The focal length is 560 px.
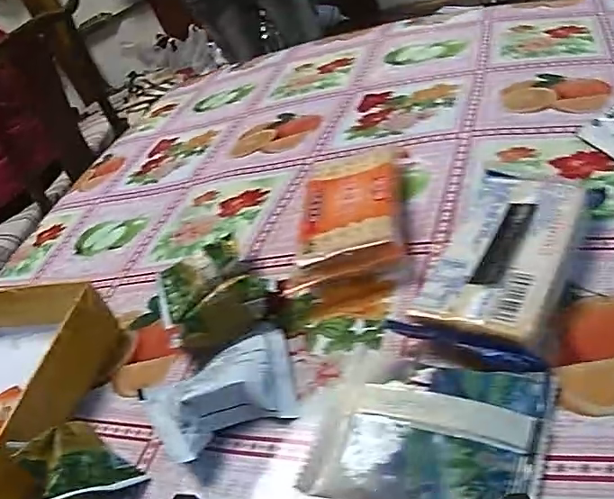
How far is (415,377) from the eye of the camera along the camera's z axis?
20.2cm

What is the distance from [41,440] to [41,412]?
0.157 ft

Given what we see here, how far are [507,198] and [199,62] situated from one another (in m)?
2.312

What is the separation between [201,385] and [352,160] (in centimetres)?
17.8

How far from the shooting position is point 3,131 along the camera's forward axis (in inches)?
46.77

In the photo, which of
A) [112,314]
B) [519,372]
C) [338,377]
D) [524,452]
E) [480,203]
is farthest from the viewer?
[112,314]

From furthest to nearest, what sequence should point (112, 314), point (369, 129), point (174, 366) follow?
point (369, 129), point (112, 314), point (174, 366)

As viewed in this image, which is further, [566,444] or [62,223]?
[62,223]

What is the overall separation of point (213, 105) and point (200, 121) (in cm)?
3.5

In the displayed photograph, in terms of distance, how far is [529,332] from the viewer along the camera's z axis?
0.642 feet

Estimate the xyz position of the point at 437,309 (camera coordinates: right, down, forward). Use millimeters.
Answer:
(53, 24, 222)

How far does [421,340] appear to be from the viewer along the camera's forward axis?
0.238 metres

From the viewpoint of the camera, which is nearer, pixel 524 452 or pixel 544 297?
pixel 524 452

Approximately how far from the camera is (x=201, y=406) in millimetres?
233

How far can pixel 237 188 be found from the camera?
1.427 ft

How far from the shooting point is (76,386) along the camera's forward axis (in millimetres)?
299

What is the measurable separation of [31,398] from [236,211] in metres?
0.197

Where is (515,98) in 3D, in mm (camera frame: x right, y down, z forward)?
(152, -119, 387)

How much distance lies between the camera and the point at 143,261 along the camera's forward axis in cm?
40.5

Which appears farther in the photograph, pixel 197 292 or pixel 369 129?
pixel 369 129

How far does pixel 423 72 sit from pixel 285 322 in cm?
30.7

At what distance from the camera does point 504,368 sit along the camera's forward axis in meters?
0.200

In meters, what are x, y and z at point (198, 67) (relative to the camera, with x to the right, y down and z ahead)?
(-0.474, -0.812, 2.319)
